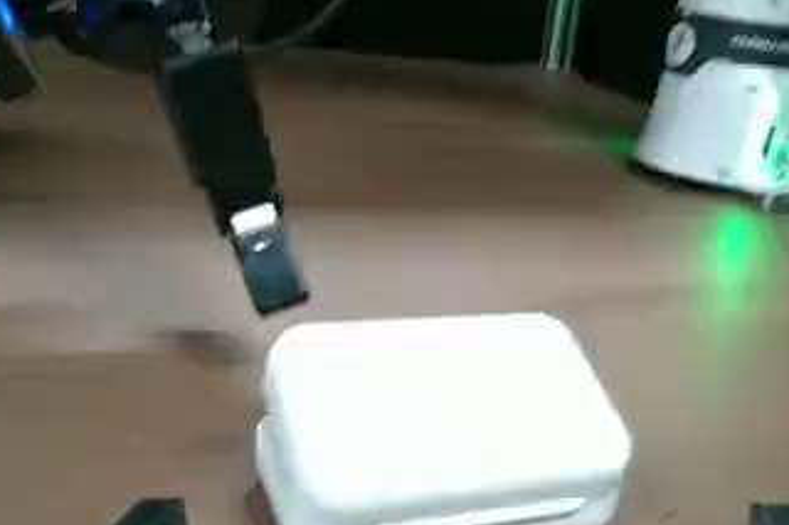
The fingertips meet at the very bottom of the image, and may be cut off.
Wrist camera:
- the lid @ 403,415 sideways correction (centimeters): left 3.0
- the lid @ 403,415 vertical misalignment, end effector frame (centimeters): down 2.9
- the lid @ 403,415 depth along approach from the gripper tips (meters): 0.128
